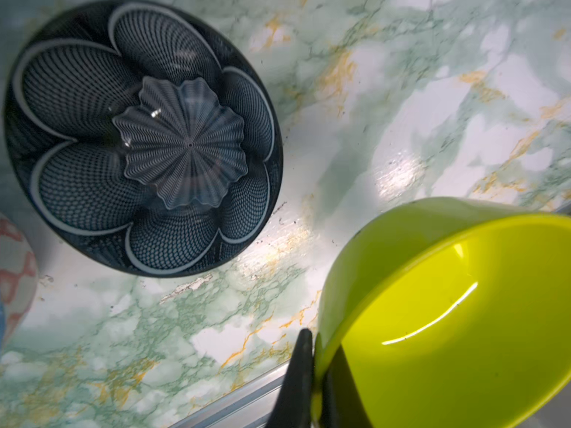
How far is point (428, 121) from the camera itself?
173mm

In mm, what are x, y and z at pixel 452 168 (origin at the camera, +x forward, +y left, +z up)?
(184, -134, 34)

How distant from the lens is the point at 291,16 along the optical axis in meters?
0.152

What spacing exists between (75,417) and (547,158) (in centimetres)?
44.8

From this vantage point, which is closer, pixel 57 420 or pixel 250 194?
pixel 250 194

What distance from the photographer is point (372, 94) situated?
16.7 centimetres

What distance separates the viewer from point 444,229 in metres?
0.069

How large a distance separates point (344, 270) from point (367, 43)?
0.484 ft

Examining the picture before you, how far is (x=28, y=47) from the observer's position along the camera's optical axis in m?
0.105

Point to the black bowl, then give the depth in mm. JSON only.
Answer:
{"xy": [143, 135], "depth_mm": 156}

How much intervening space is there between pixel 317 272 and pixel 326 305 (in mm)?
122

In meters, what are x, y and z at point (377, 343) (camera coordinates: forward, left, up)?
(0.128, -0.049, -0.063)

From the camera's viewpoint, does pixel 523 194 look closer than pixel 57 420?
Yes

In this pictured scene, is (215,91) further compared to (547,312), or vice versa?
(215,91)

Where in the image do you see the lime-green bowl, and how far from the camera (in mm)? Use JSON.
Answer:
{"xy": [465, 319], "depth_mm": 123}

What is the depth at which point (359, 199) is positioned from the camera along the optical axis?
18.9cm

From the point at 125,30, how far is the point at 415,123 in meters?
0.177

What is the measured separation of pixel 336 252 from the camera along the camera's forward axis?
0.202 metres

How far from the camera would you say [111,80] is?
0.131 m
